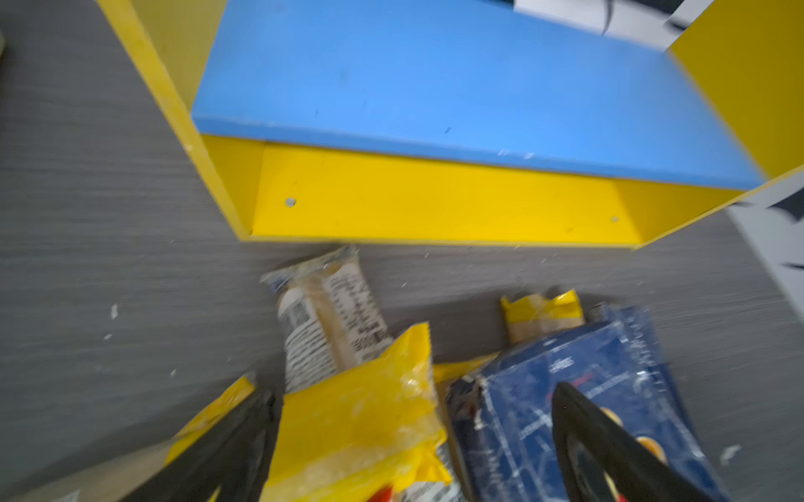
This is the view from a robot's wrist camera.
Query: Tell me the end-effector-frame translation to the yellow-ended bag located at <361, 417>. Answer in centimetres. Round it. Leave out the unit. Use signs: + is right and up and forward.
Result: [-3, -6, 4]
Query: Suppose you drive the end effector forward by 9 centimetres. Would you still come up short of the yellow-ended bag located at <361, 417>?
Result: no
